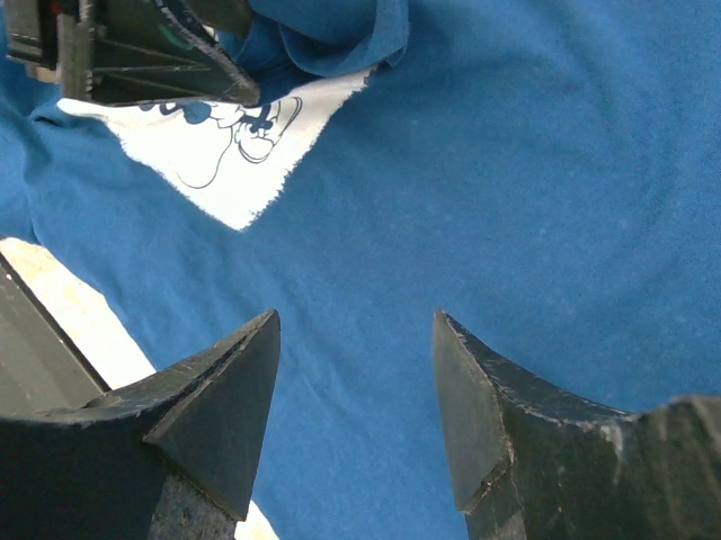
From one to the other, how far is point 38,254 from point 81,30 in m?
0.26

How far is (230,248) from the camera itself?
11.06 inches

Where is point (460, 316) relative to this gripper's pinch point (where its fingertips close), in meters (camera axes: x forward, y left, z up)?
(0.082, -0.052, -0.007)

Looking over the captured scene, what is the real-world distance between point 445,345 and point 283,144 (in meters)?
0.18

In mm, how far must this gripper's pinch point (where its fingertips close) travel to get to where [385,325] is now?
99

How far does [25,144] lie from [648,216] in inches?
15.72

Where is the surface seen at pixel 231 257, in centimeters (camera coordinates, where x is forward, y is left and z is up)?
(28.1, 8.8, 0.7)

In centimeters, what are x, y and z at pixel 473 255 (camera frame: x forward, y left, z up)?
(22.7, -5.3, 0.6)

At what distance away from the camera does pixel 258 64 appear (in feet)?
0.81

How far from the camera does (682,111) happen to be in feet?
0.62

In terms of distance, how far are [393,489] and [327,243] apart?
0.476 ft

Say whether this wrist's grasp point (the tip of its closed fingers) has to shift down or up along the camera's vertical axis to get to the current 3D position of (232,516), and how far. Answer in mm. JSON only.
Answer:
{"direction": "down", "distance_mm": 39}

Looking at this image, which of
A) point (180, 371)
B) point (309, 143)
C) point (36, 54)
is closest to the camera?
point (180, 371)

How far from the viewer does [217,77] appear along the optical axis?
8.37 inches

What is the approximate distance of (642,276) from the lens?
0.20 m

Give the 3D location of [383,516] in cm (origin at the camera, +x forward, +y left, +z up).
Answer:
(25.3, -0.8, -14.3)

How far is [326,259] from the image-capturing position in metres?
0.26

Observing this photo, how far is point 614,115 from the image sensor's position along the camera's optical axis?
0.20 meters

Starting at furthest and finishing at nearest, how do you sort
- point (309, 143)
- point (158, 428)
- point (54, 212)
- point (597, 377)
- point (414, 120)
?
point (54, 212) → point (309, 143) → point (414, 120) → point (597, 377) → point (158, 428)

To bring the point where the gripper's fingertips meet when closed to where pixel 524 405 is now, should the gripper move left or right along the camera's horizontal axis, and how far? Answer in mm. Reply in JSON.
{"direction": "right", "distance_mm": 31}

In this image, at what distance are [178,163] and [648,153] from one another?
263 millimetres

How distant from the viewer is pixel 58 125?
315 millimetres

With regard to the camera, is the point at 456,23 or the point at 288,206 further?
the point at 288,206

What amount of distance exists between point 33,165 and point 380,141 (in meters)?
0.26

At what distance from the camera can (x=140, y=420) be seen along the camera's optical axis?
0.06m

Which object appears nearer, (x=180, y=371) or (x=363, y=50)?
(x=180, y=371)

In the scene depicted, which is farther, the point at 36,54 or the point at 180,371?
the point at 36,54
